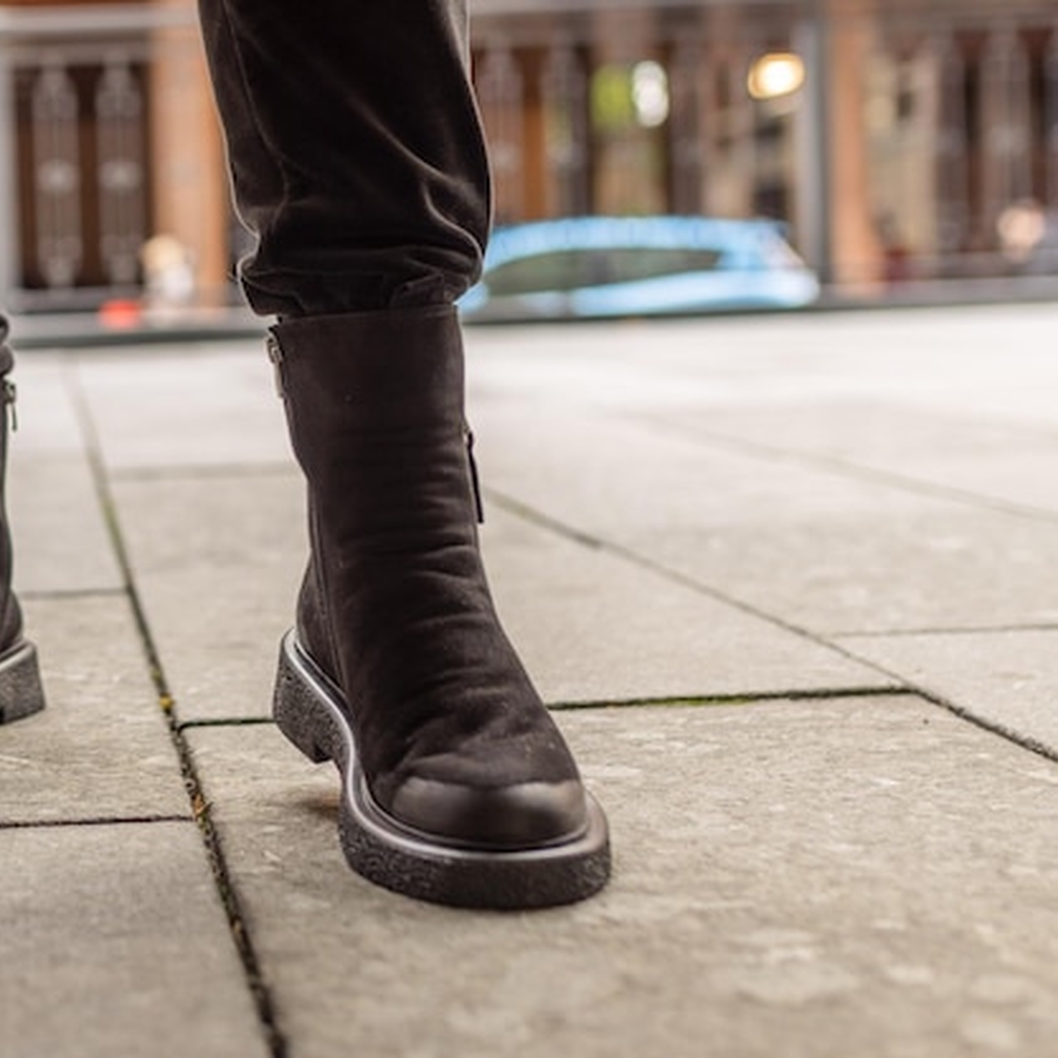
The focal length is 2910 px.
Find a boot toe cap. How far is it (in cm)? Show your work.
Pixel: (493, 813)
Opposite edges: (386, 808), (587, 818)
Span in pixels = √((587 - 386)² + (818 - 808)²) = 201 px
True span ≈ 8.8 cm
Distance = focal length × true span / span in pixels = 2910 × 8.8 / 201 = 127.4 cm
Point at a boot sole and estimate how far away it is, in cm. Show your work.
Pixel: (414, 848)
Opposite edges: (275, 716), (574, 901)
Span in pixels = √((574 - 275)² + (901 - 716)²) = 352 px
True span ≈ 15.4 cm
Distance = focal length × true span / span in pixels = 2910 × 15.4 / 352 = 127.3 cm
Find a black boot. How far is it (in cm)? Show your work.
Pixel: (417, 630)
Opposite edges: (336, 315), (488, 904)
Span in pixels = √((488 - 336)² + (904 - 315)²) = 608 px
True span ≈ 28.6 cm
Distance = focal length × true span / span in pixels = 2910 × 28.6 / 608 = 136.9 cm
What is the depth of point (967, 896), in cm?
125.9
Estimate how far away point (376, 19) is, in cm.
134.4
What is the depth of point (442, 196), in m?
1.360
